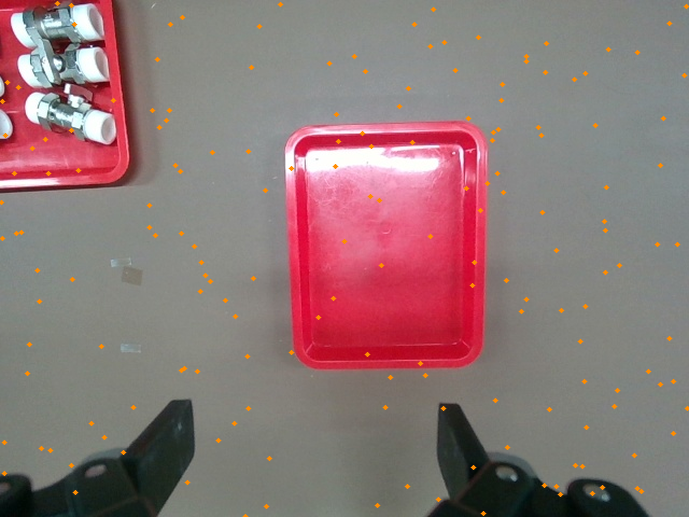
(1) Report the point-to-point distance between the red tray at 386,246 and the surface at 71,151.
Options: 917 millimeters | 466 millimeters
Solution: 466 millimeters
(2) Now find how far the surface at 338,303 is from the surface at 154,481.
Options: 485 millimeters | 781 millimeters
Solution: 485 millimeters
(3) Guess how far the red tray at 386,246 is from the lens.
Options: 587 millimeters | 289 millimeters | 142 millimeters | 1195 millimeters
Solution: 587 millimeters
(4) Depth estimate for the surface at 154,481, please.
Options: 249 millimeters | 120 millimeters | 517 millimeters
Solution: 120 millimeters
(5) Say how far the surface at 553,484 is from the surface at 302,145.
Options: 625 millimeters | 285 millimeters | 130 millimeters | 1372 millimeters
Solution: 625 millimeters
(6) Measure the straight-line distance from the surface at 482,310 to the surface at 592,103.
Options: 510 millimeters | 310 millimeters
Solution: 310 millimeters
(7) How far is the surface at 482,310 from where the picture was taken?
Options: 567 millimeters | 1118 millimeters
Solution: 567 millimeters
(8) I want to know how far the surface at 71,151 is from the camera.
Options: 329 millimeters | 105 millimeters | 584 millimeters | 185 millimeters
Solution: 584 millimeters
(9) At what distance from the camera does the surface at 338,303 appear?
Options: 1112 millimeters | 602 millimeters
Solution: 602 millimeters
